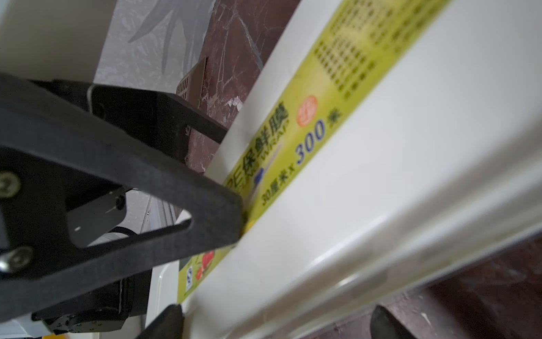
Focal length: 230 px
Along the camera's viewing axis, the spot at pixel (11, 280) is 6.5 cm out.
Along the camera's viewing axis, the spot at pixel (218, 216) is 7.4 cm out.
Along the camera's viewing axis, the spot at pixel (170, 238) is 7.3 cm out.
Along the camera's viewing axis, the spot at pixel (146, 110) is 14.4 cm out.
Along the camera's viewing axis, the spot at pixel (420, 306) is 10.9 cm out.
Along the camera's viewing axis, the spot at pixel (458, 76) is 4.0 cm out.
